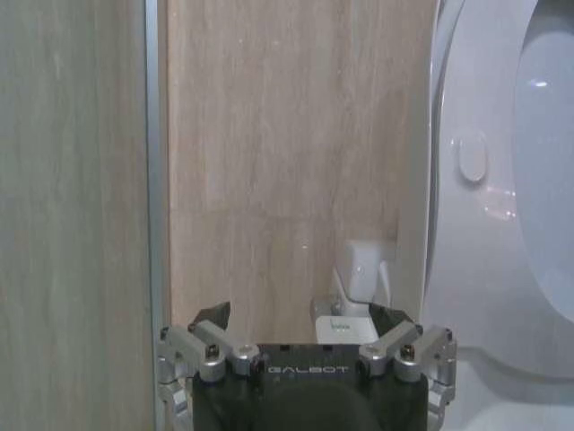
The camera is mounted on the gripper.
Find the depth of the raised seat at pixel (475, 224). (in metres)
Answer: Somewhere near 0.299 m.
What's the distance from my viewpoint to the point at (138, 180)? (in metres)
Answer: Its depth is about 0.598 m.
The point at (189, 241) or the point at (495, 221): which one is nearer the camera?
Answer: The point at (495, 221).
